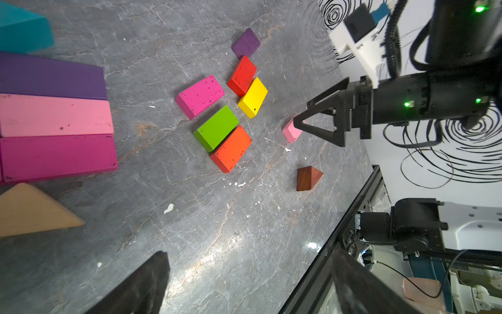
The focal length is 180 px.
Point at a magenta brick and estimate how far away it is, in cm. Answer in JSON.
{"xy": [204, 93], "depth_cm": 21.9}
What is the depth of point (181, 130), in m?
0.207
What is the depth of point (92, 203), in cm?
14.7
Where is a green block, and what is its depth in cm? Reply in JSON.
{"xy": [211, 133], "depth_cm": 21.5}
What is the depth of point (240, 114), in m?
0.271
